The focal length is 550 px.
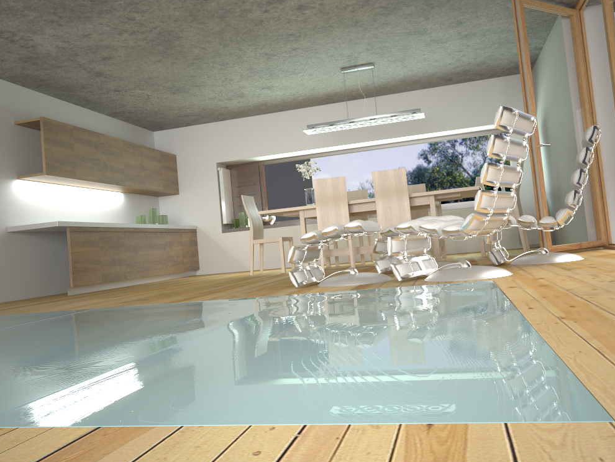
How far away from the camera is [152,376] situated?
53.4 inches

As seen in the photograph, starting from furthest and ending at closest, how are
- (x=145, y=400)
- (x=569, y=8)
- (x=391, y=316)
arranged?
(x=569, y=8) > (x=391, y=316) > (x=145, y=400)

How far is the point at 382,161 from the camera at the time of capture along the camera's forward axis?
8655 mm

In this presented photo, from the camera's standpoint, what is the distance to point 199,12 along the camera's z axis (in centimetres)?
486

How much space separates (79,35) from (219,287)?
2704 mm

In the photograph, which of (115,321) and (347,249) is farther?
(347,249)

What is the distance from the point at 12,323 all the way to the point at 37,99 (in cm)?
431

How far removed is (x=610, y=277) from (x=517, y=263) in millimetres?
1607

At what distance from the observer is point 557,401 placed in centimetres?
87

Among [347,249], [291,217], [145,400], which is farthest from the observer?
[291,217]

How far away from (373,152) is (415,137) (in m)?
0.75

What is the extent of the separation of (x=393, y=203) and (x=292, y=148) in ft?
10.3

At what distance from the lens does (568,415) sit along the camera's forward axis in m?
0.81

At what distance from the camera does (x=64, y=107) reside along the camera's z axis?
278 inches

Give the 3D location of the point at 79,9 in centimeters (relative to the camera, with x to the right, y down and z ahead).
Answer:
(-192, -187, 458)

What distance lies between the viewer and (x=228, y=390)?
1.15 metres

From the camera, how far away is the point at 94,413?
3.48ft

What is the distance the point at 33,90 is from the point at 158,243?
99.1 inches

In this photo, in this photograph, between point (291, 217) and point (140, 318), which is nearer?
point (140, 318)

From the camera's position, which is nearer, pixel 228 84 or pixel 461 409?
pixel 461 409

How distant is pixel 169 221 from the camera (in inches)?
359

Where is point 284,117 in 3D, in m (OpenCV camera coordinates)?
(-0.36, -1.78, 8.62)

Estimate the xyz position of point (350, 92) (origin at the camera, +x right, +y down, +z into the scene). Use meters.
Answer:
(0.62, -2.00, 7.89)
